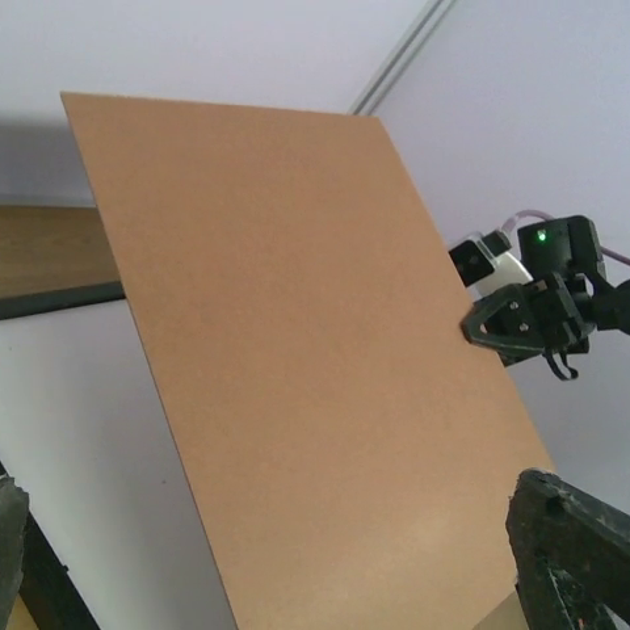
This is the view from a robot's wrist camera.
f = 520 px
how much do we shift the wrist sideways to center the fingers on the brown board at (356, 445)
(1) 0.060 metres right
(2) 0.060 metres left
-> 1
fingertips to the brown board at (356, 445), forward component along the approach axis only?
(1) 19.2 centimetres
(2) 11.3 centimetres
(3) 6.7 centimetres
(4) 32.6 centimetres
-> 1
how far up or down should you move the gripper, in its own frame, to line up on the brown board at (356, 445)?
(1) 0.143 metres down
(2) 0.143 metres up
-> 1
